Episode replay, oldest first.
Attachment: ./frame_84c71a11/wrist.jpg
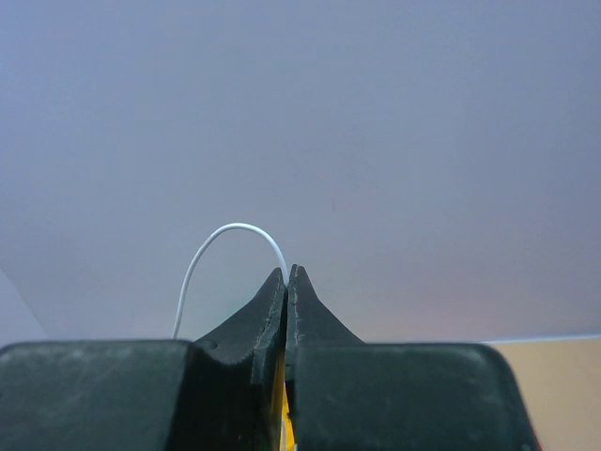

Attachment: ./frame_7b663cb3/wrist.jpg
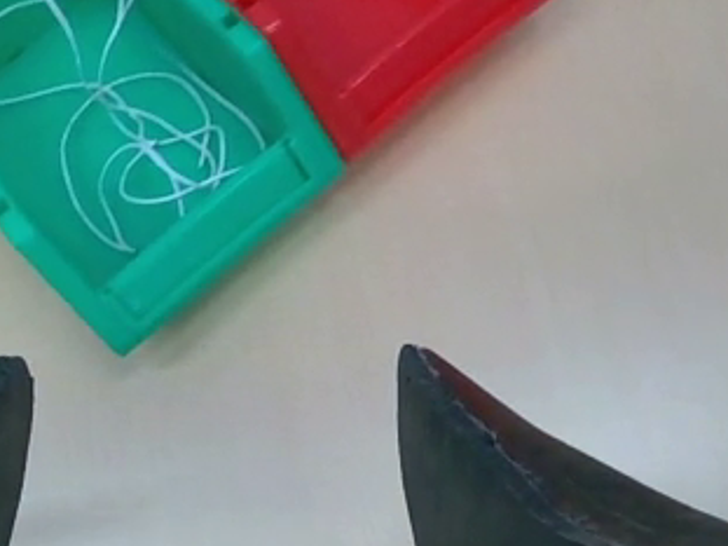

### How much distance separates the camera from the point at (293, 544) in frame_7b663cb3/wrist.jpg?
36.1 centimeters.

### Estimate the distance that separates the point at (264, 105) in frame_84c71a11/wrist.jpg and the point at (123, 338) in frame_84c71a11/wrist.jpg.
60.3 centimeters.

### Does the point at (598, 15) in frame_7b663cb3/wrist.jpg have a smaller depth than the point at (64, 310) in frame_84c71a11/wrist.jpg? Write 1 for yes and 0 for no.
1

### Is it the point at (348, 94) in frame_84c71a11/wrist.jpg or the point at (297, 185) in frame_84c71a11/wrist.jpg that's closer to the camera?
The point at (348, 94) in frame_84c71a11/wrist.jpg.

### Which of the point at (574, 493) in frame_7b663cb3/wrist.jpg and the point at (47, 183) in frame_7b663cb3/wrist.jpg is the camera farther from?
The point at (47, 183) in frame_7b663cb3/wrist.jpg.

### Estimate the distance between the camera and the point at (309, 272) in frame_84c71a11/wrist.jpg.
67.1 centimeters.

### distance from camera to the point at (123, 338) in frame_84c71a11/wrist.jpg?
80.2 centimeters.

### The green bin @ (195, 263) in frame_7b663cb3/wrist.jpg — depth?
36.1 centimeters.

